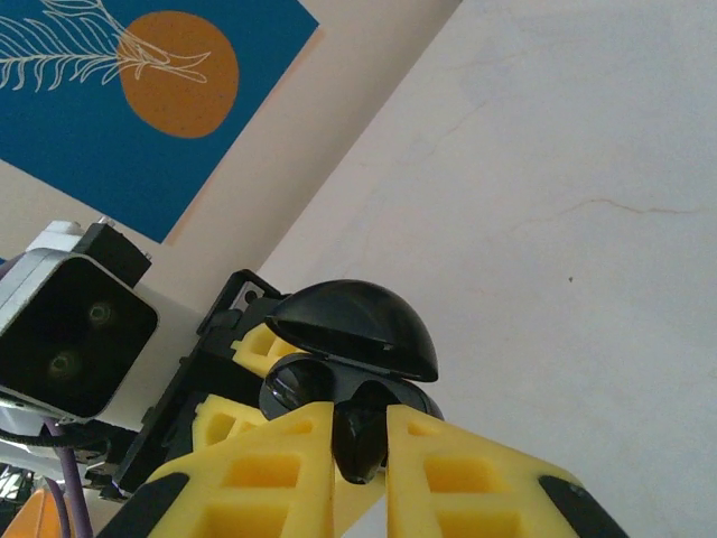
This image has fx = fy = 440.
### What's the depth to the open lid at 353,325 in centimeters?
10.0cm.

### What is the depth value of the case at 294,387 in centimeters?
10.8cm.

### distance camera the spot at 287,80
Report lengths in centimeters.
66.7cm.

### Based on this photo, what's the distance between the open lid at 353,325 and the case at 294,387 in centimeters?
2.3cm.

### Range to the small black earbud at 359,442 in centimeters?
8.7cm.

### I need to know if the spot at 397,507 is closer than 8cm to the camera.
Yes.

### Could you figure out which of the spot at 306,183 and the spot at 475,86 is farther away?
The spot at 306,183.

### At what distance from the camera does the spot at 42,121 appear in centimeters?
55.6cm.

